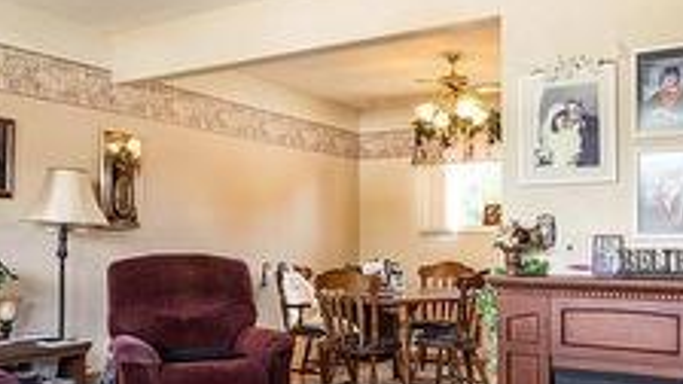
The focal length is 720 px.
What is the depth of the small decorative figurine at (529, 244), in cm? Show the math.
Opposite edges: (539, 214), (539, 276)
Physical span ≈ 26.8 cm
Span in the image = 276 - 214 = 62 px
Depth = focal length · physical span / span in the image = 720 · 26.8 / 62 = 311.2 cm
